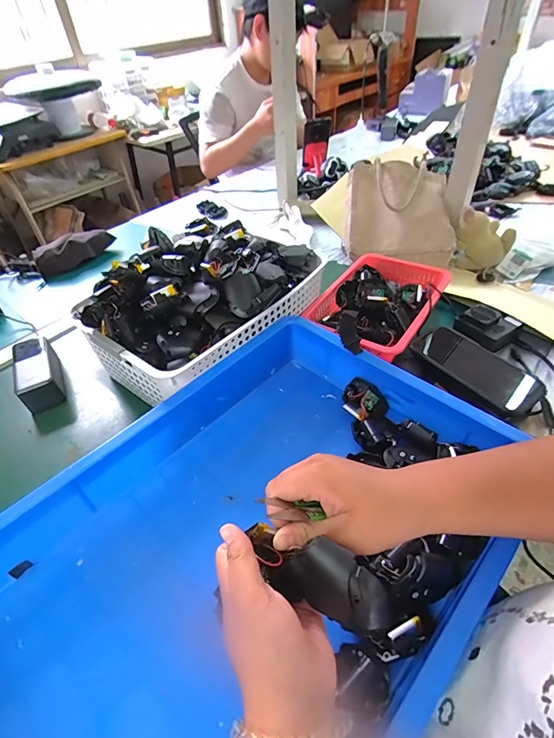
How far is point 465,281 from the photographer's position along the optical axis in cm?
77.2

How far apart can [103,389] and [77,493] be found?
9.56 inches

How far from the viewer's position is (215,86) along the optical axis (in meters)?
1.349

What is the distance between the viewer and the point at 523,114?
1657 millimetres

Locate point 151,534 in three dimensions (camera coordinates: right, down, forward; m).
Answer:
(-0.143, 0.189, 0.450)

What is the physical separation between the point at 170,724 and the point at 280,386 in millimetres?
386

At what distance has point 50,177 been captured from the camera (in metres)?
1.790

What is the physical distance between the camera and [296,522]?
0.293 meters

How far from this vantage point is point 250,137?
133.8 centimetres

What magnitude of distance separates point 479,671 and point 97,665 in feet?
1.071

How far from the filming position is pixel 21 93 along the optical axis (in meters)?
1.716

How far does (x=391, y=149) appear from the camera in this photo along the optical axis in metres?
1.453

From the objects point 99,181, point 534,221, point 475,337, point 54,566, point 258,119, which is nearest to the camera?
point 54,566

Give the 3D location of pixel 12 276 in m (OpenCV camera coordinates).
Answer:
(-0.609, -0.213, 0.910)

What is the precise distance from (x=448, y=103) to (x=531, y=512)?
2092 mm

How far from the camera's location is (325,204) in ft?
2.835

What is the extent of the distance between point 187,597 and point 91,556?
11.5 centimetres

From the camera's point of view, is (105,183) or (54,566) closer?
(54,566)

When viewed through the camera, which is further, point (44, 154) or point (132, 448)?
point (44, 154)

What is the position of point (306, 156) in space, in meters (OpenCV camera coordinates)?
(0.091, -0.658, 1.223)

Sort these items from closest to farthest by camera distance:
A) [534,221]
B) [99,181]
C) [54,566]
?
[54,566], [534,221], [99,181]

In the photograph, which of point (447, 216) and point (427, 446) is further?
point (447, 216)

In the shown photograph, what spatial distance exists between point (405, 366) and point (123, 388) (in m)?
0.447
